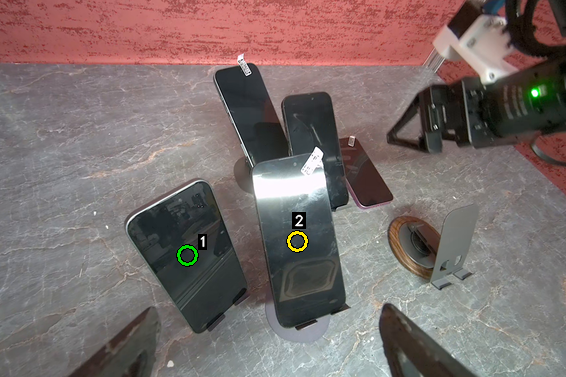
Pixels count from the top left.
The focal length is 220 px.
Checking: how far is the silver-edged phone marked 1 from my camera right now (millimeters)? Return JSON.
{"result_mm": 196}

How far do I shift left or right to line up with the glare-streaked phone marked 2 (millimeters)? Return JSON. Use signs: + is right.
{"right_mm": 28}

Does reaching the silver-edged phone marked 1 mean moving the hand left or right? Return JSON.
{"result": "left"}

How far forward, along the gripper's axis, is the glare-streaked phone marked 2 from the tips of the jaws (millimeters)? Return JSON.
{"result_mm": 104}

